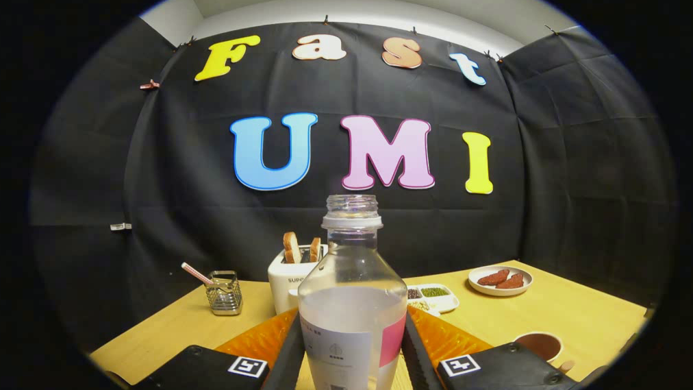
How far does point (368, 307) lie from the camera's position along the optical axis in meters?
0.090

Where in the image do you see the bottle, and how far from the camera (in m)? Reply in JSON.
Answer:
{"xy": [351, 316], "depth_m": 0.089}

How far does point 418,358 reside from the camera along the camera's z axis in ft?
0.224

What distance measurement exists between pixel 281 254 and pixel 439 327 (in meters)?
0.406

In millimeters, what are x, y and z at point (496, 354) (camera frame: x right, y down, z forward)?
(61, 73, 52)

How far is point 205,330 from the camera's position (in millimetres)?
305

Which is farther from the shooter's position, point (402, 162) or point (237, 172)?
point (402, 162)

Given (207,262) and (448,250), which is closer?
(207,262)

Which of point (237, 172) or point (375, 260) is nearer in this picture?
point (375, 260)

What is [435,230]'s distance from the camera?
0.787m

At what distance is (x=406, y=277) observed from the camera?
29.53 inches

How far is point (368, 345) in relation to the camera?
0.280 feet

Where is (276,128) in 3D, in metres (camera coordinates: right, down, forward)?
(-0.237, -0.263, 0.711)

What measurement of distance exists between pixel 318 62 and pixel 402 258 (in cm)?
94.4

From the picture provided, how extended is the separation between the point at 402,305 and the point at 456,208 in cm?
82.6

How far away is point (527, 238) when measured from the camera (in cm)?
89.9

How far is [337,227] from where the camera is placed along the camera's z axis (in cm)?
10.8

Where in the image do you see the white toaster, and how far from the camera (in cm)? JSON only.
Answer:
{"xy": [291, 282], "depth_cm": 33.8}

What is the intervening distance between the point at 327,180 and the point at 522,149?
111.5 cm
